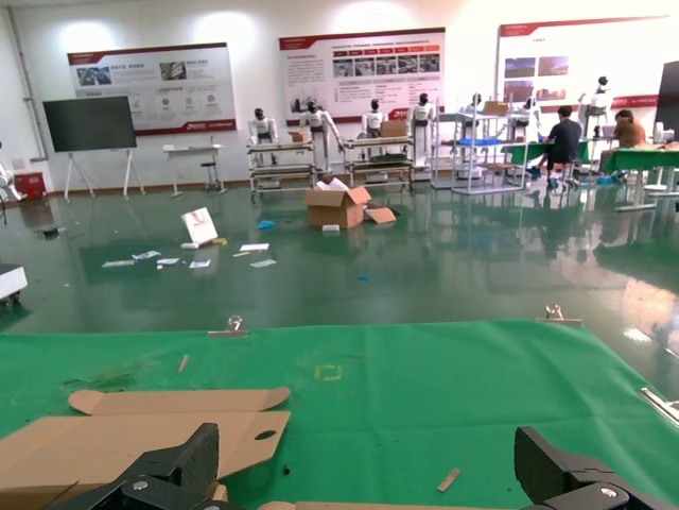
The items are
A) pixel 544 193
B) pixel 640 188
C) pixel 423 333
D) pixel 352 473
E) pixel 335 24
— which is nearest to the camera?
pixel 352 473

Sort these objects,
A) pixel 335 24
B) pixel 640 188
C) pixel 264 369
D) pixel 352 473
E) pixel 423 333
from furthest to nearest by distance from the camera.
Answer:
pixel 335 24 > pixel 640 188 > pixel 423 333 > pixel 264 369 > pixel 352 473

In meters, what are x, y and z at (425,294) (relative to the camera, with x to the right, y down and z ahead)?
(0.598, 0.264, 2.961)

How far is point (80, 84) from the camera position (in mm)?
6727

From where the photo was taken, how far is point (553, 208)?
5.391 metres

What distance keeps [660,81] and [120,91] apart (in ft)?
28.418

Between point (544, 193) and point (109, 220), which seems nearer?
point (109, 220)

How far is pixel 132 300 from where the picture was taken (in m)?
3.056

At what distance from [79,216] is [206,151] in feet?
7.546

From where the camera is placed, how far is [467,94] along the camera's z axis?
7063 millimetres

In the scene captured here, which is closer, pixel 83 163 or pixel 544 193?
pixel 544 193

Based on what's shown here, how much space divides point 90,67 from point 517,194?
7.075 m

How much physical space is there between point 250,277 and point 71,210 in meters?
4.622

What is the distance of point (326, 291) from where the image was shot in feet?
10.126

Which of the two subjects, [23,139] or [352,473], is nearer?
[352,473]

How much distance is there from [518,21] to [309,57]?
346.2 cm

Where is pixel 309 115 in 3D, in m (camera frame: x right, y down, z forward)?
(-0.542, -2.369, 6.919)

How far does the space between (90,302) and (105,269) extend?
0.779 meters

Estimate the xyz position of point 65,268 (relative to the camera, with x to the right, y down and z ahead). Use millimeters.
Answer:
(-2549, 98, 3795)

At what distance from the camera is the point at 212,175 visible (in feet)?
24.216

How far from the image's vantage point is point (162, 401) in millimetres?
577

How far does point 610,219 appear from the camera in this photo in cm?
477.0

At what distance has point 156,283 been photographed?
3.371 meters
